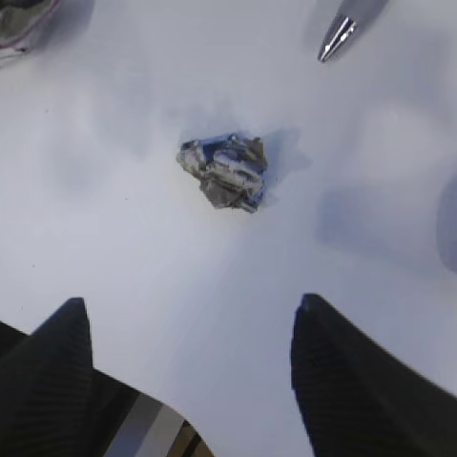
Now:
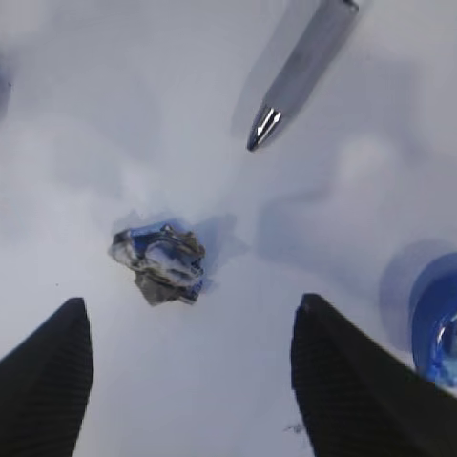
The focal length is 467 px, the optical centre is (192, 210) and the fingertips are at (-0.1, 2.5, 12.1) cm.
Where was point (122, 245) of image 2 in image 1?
[191, 150]
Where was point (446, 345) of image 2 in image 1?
out of view
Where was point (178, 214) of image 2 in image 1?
[244, 126]
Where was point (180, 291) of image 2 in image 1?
[243, 198]
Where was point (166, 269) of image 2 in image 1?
[233, 170]
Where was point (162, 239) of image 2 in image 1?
[228, 148]
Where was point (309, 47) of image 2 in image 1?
out of view
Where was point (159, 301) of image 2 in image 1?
[223, 204]
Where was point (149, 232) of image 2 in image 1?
[216, 141]
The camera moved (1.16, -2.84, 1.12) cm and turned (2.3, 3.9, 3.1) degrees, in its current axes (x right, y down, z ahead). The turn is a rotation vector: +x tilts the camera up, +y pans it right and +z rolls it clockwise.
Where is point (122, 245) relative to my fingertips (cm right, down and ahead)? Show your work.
In image 1: (191, 150)
Lens distortion: small
Without the rotation = (191, 150) rotated by (-2.3, -3.9, -3.1) degrees = (157, 170)
Shift in y = 170 - 245 = -75 px
Pixels from centre = 170 - 210 = -40 px
Depth = (focal length · move down - pixels from centre · move ahead) / shift = (467 · (-2.84) - (-40) · 1.12) / (-75) = (-1326.28 - (-44.8)) / (-75) = -1281.48 / (-75) = 17.1 cm
Right of the camera = (x - centre x) · depth / focal length = (122 - 192) · 17.1 / 467 = -2.6 cm
Down from the camera = (y - centre y) · depth / focal length = (245 - 210) · 17.1 / 467 = 1.3 cm
From the fingertips = (right, down, depth) - fingertips = (-2.6, 1.3, 17.1) - (-0.1, 2.5, 12.1) = (-2.5, -1.2, 5.0) cm
Is that point where the fingertips would close? no
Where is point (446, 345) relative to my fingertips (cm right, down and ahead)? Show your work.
In image 1: out of view, so can't triangulate
Depth by eye ≈ 16.6 cm
Right of the camera = (x - centre x) · depth / focal length = (446 - 192) · 16.6 / 467 = 9.0 cm
Down from the camera = (y - centre y) · depth / focal length = (345 - 210) · 16.6 / 467 = 4.8 cm
From the fingertips = (right, down, depth) - fingertips = (9.0, 4.8, 16.6) - (-0.1, 2.5, 12.1) = (9.1, 2.3, 4.5) cm
Is that point where the fingertips would close? no
